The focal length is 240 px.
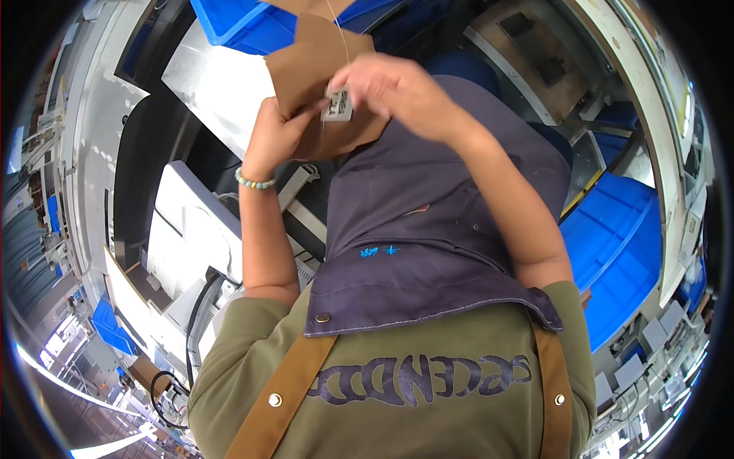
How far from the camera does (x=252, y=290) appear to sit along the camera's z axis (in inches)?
12.65

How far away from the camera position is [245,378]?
0.492 feet

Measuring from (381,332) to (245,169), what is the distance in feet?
0.751

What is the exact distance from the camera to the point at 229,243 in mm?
459

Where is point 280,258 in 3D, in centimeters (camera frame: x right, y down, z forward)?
(-12.0, 2.9, 32.9)

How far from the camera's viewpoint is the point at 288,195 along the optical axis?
974 mm

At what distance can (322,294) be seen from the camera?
0.646 feet

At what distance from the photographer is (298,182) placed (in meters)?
0.957

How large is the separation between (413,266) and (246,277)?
251mm

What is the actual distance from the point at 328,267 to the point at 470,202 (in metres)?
0.238

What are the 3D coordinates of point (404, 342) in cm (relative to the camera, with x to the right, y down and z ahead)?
(3.4, 8.4, 17.5)

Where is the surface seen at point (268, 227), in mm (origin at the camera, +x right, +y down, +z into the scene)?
(-125, -15, 295)

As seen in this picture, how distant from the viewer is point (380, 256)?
21.8cm

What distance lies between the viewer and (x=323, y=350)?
16.2 centimetres

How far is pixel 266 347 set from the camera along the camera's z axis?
17.5 centimetres
